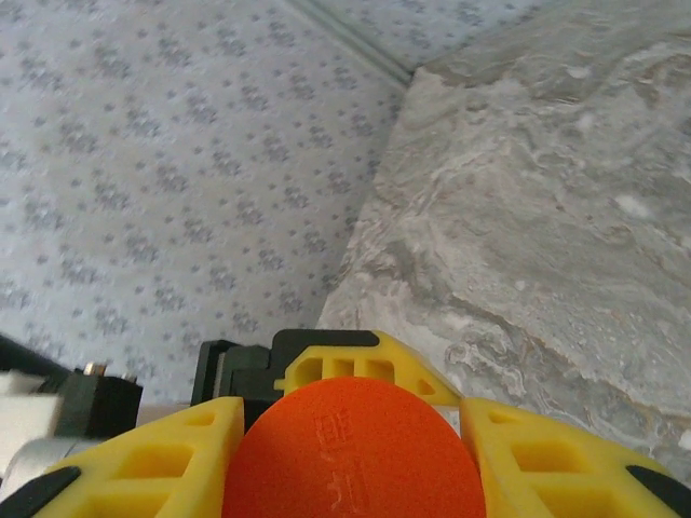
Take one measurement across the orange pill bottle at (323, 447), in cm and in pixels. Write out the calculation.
True size ≈ 4.2 cm
Opposite edges: (240, 447), (464, 447)
Apparent size = 464 − 240 = 224 px
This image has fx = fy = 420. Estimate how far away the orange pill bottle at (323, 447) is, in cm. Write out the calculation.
Distance = focal length × true size / apparent size = 420 × 4.2 / 224 = 7.9 cm
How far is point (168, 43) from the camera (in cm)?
61.6
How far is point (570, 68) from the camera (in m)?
0.45
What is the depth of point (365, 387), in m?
0.08
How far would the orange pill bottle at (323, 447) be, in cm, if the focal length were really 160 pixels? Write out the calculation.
Distance = focal length × true size / apparent size = 160 × 4.2 / 224 = 3.0 cm
